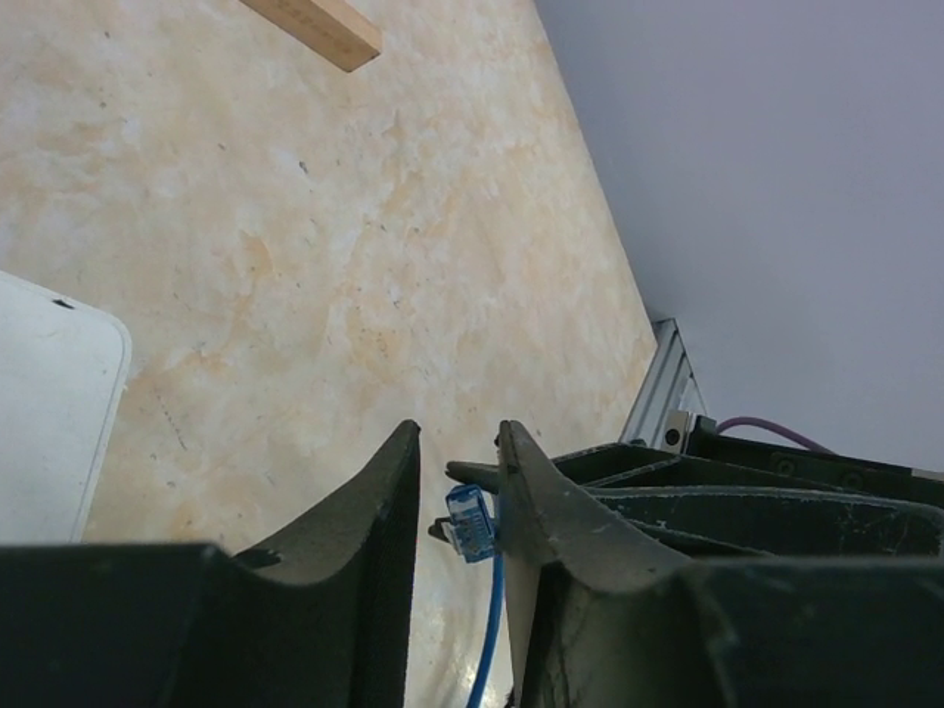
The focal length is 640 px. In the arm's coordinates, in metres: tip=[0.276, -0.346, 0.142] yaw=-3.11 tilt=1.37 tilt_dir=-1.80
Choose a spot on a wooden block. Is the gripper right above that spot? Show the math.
Wooden block: at (334, 30)
Spot straight below the gripper: (169, 489)
Gap right in the image ≈ 0.027 m
Gap up in the image ≈ 0.222 m
Image right, in the arm's axes = (cos(yaw), sin(yaw)) = (cos(-3.11), sin(-3.11)) = (-1.000, -0.032)
Image up, in the arm's axes = (-sin(yaw), cos(yaw)) = (0.032, -1.000)
Move = gap right · image right + gap up · image up = 0.027 · (-1.000, -0.032) + 0.222 · (0.032, -1.000) = (-0.020, -0.223) m
Target = tip + move = (0.276, -0.346) + (-0.020, -0.223) = (0.256, -0.569) m
Distance to move = √((-0.020)² + (-0.223)²) = 0.224 m
Lined up (within 0.02 m)? 0.224 ≥ 0.02, so no
